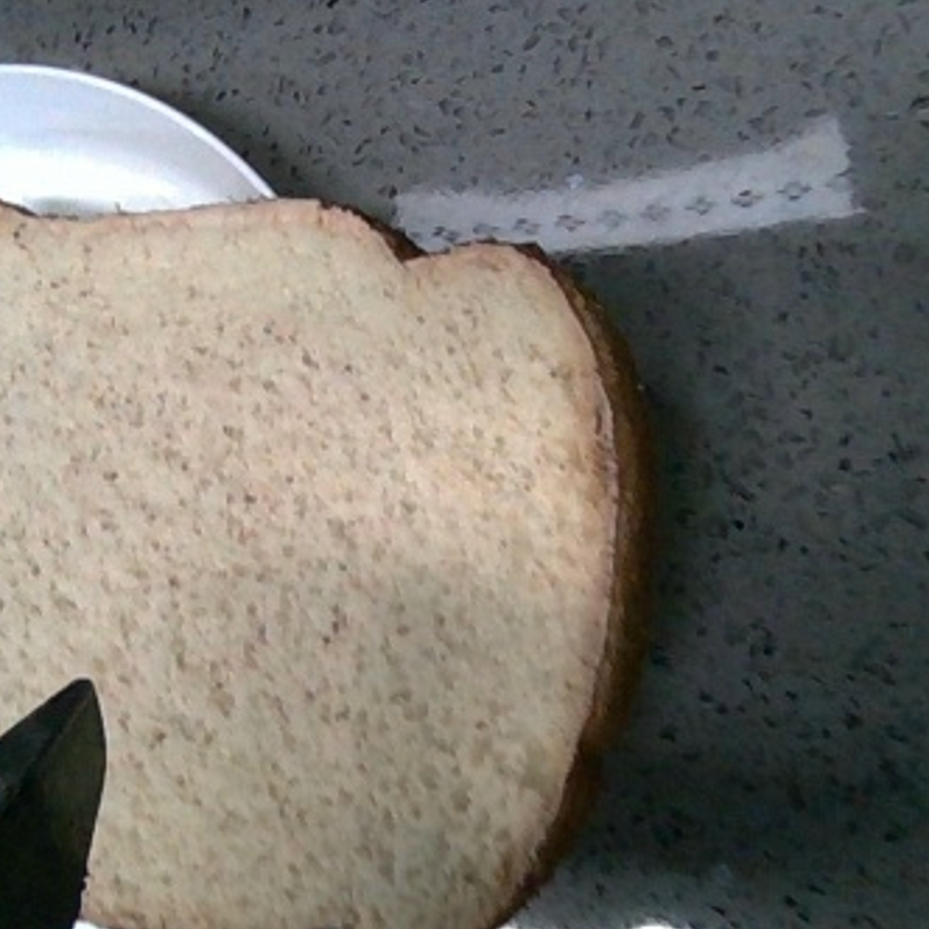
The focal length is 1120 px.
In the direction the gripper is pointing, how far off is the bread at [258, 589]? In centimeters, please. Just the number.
4.6
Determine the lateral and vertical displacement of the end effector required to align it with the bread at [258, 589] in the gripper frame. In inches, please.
left 1.3; down 0.8
